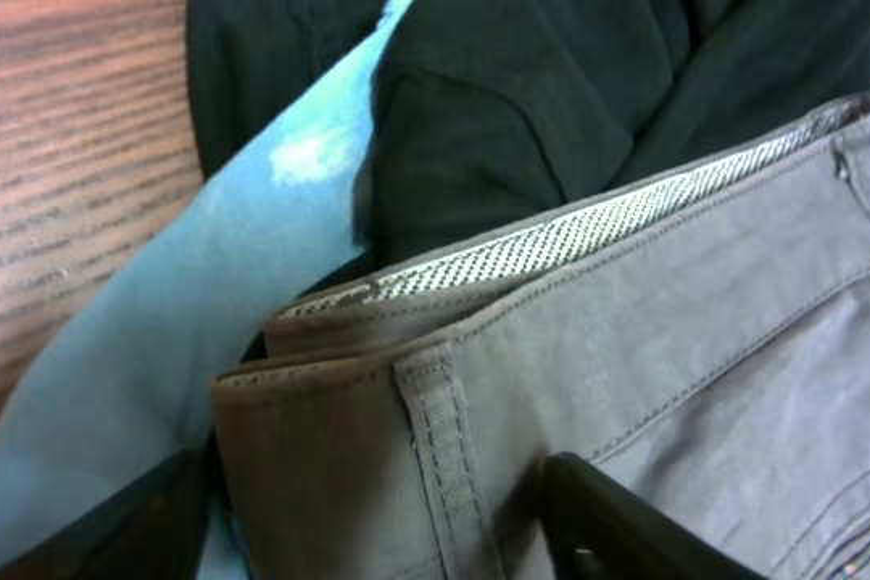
[request] To center the black garment at (548, 97) on the gripper's axis, what sideways and vertical motion is required?
Options: right by 41 mm, down by 61 mm | left by 41 mm, down by 61 mm | right by 41 mm, up by 61 mm | left by 41 mm, up by 61 mm
[reply] right by 41 mm, up by 61 mm
[request] What is the remaining forward travel for the fingers to reach the grey cloth at (648, 332)?
Options: 16 mm | 29 mm | 9 mm
[reply] 29 mm
[request] gap between jaw tips and the light-blue garment at (108, 408)?
Options: 485 mm | 226 mm | 106 mm | 49 mm
[reply] 49 mm
[request] Which direction and how far sideways to align the fingertips with the grey cloth at (648, 332)?
Options: left by 61 mm | right by 61 mm
[reply] right by 61 mm
[request] End effector frame, image vertical: up or down toward the grey cloth at (648, 332)?
Options: down | up
[reply] up
[request] Forward gap along the gripper's pointing direction between gripper tips and the black garment at (548, 97)?
Options: 29 mm | 60 mm | 123 mm | 14 mm
[reply] 60 mm
